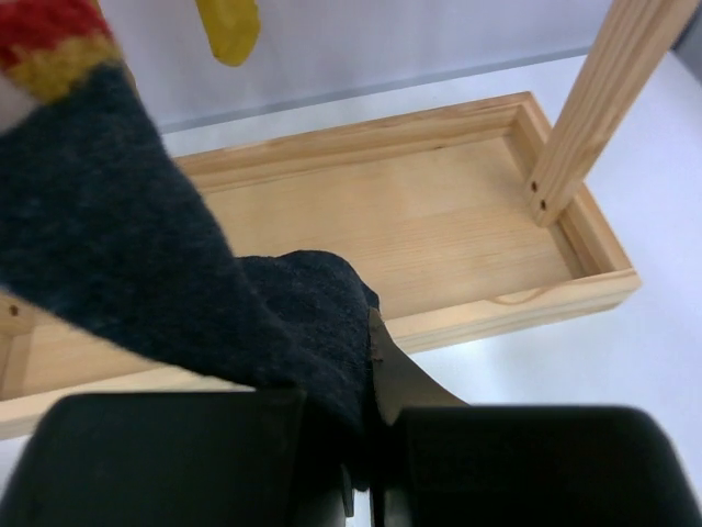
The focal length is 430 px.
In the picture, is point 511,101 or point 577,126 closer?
point 577,126

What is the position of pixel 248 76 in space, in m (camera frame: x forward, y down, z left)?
(0.521, -0.230, 0.132)

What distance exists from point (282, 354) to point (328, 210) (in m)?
0.389

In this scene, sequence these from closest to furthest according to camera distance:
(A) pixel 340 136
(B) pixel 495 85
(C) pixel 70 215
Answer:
(C) pixel 70 215 < (A) pixel 340 136 < (B) pixel 495 85

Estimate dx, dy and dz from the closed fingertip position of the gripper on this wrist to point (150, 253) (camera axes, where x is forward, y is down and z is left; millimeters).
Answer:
(-91, -21, 29)

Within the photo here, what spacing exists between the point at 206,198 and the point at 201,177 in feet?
0.087

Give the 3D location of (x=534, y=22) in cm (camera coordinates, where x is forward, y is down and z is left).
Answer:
(54.5, -31.0, -22.9)

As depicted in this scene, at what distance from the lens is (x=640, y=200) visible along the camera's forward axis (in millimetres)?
446

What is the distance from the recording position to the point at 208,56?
19.23 inches

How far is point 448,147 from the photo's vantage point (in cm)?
48.7

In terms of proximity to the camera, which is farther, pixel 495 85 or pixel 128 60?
pixel 495 85

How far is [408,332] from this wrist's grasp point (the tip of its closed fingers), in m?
0.194

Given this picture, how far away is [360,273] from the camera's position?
1.366 feet

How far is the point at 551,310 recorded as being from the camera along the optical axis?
0.352 m

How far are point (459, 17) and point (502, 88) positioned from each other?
0.333 feet

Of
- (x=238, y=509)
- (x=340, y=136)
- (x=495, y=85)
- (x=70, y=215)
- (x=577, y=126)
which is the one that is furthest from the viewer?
(x=495, y=85)

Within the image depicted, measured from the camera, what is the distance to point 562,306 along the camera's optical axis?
35.3cm

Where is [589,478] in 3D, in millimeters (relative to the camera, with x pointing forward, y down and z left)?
(30, 15, -17)

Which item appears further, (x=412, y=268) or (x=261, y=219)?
(x=261, y=219)

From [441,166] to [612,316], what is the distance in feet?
0.743

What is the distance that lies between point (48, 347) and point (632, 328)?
53.4 cm

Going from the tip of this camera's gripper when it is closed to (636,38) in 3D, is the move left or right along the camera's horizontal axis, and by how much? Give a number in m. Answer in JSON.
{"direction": "right", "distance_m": 0.175}

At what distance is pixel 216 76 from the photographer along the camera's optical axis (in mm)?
512

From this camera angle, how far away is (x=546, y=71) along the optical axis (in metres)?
0.551

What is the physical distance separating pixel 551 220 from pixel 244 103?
0.397 metres

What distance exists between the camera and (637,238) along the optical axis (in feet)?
1.387

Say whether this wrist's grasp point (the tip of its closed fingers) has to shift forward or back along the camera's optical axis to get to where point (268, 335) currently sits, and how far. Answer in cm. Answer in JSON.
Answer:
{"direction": "back", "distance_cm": 7.8}
